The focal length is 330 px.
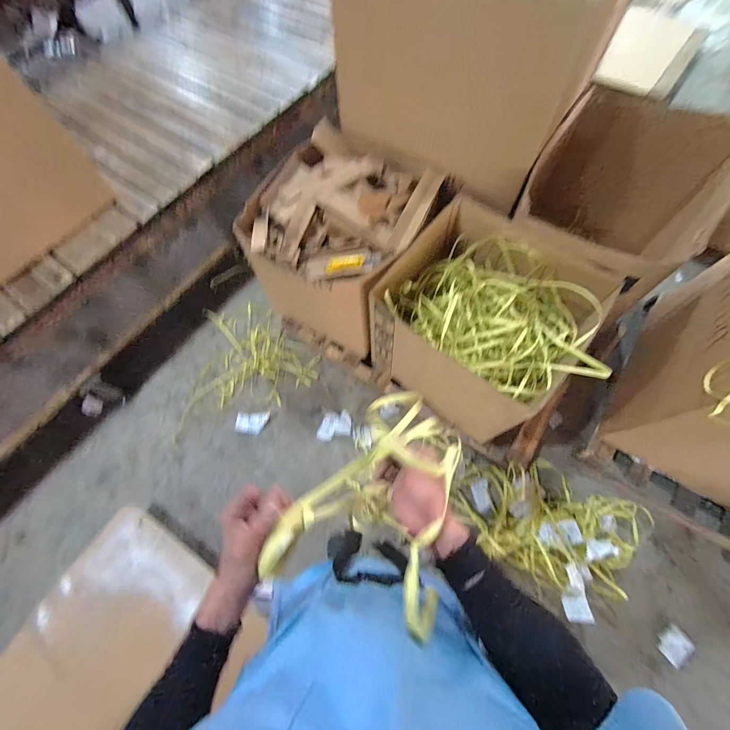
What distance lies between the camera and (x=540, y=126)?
3.264 feet

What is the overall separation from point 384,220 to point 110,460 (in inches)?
68.72

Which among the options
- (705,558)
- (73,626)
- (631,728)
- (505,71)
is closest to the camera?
(631,728)

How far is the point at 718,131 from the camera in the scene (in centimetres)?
112.2

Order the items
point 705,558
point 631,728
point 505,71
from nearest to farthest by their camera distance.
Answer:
point 631,728 → point 505,71 → point 705,558

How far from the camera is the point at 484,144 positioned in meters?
1.148

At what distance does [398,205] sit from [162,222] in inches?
38.84

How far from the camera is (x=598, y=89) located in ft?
4.365

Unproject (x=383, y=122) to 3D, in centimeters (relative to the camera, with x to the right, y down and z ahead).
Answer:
(7.0, -92.9, 124.8)

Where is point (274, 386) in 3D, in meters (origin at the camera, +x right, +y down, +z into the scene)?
(-0.465, 0.110, 1.666)

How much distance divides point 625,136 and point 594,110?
0.570ft

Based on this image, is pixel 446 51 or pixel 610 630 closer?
pixel 446 51

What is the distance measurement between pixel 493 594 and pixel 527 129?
1.258 m

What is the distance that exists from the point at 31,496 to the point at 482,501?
2.150m

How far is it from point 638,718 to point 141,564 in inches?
61.99

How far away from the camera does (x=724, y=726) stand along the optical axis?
46.10 inches

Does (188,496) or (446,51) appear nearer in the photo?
(446,51)

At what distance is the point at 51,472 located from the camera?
162.7 centimetres

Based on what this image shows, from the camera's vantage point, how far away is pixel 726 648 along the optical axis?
4.037ft

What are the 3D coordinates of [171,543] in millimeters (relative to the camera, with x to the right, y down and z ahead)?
(-780, 718, 1312)

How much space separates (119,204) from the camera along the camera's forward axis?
1.345 meters

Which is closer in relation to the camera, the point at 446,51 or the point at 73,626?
the point at 446,51

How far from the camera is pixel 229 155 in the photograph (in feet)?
4.834
